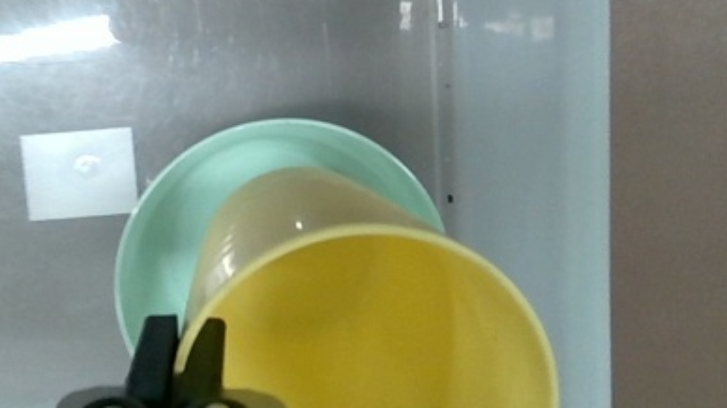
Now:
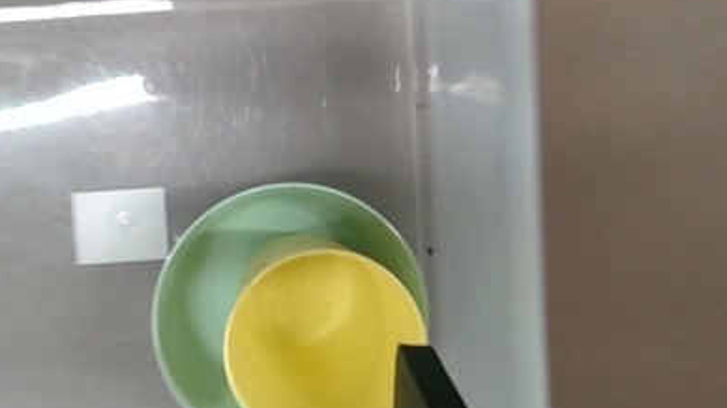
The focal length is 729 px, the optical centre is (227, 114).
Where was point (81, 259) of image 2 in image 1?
[33, 214]
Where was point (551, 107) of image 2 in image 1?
hidden
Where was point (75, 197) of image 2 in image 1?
[25, 140]
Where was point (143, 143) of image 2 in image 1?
[104, 74]
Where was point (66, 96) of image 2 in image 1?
[8, 17]
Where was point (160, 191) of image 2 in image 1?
[126, 132]
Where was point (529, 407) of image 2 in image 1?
[586, 394]
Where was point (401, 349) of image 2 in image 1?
on the gripper
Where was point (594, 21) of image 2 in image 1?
out of view
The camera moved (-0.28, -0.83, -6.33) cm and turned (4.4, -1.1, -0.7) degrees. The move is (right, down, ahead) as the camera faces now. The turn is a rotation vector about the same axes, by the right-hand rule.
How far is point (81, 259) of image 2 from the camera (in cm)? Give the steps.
Match in image 1: (33, 214)
Lens distortion: small
With the camera's turn undone = (33, 214) rotated by (-4.4, 1.1, 0.7) degrees = (44, 269)
Parallax in x = 44 - 81 = -37 px
Pixels from centre = 44 - 227 = -183 px
Depth = (focal length · move right - pixels from centre · move ahead) / parallax = (729 · (-0.28) - (-183) · (-6.33)) / (-37) = (-204.12 - 1158.39) / (-37) = -1362.51 / (-37) = 36.8 cm
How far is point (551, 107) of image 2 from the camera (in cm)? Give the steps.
Match in image 1: hidden, so can't triangulate
Estimated depth ≈ 36.0 cm
